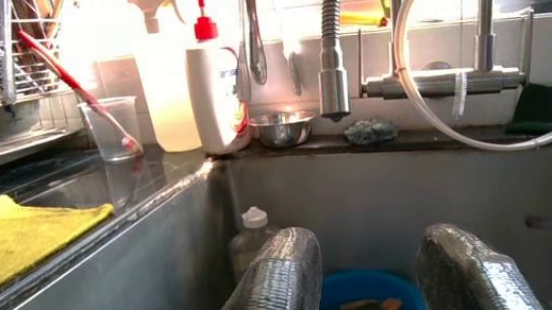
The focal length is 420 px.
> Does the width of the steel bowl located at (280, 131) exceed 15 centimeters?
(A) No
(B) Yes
(A) No
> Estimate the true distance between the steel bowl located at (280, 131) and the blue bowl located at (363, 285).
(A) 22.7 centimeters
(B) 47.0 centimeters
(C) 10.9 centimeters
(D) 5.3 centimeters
(A) 22.7 centimeters
